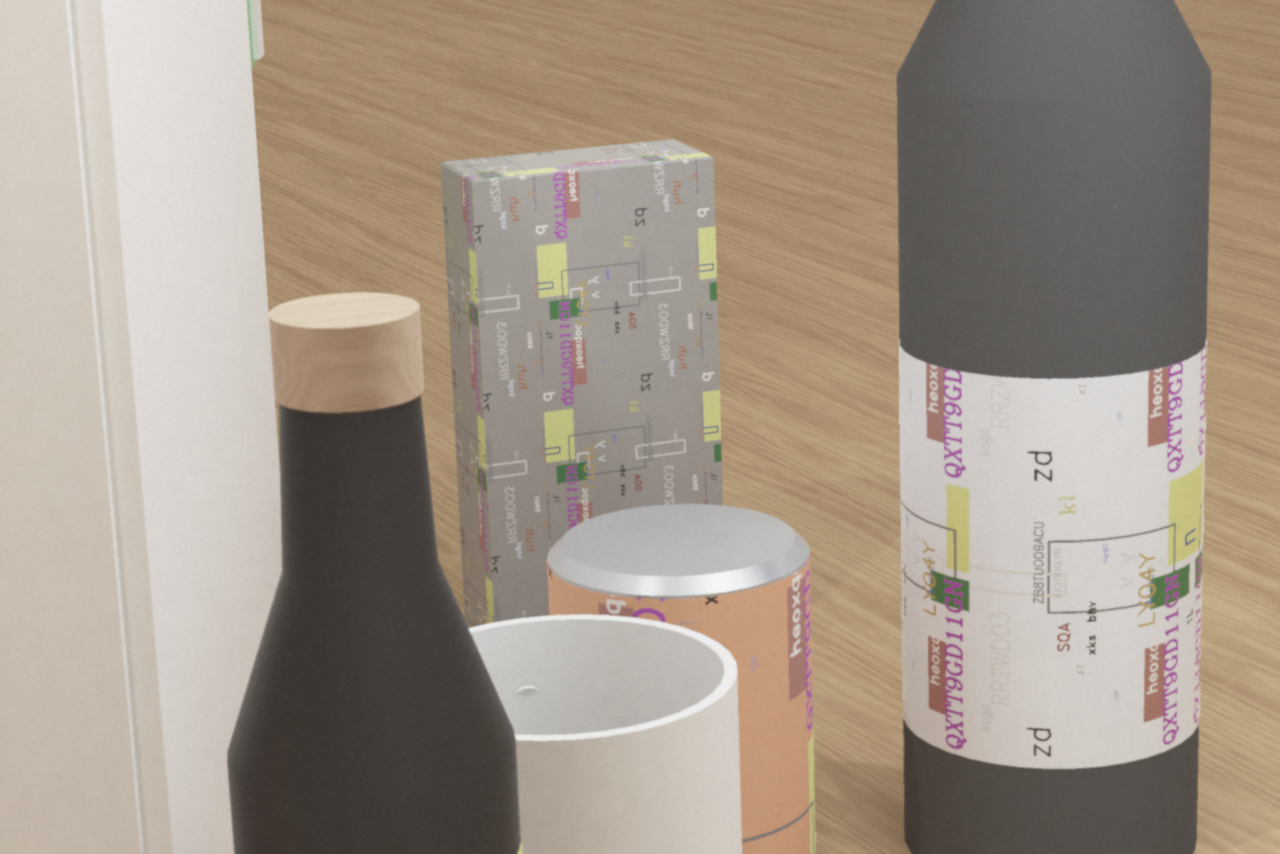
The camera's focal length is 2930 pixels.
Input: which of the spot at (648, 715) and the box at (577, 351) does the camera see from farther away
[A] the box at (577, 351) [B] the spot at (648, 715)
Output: A
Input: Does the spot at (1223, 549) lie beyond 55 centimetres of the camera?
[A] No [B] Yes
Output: B
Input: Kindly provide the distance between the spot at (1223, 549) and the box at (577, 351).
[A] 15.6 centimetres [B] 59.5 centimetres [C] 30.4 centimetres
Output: C
